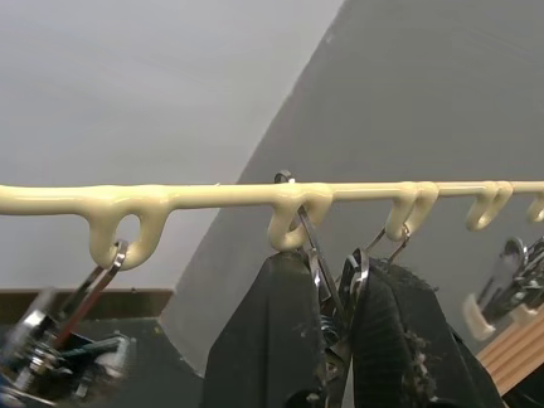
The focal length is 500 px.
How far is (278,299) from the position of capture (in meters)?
0.075

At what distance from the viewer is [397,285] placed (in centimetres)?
8.3

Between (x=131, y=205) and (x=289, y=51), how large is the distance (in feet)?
2.760

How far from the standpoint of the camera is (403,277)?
0.280 ft

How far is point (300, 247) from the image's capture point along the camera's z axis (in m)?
0.105

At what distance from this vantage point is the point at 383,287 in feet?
0.272

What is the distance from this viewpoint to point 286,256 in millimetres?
88

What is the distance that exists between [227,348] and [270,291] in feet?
0.043

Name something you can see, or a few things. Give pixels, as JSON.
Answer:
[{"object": "thin metal clip", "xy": [323, 272]}]

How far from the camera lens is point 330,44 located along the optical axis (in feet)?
2.983

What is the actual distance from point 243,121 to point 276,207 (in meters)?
0.838

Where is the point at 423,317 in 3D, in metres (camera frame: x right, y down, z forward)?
(0.023, 0.018, 0.074)

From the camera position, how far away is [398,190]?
0.120 metres

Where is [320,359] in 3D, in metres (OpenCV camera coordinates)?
(0.007, 0.021, 0.065)
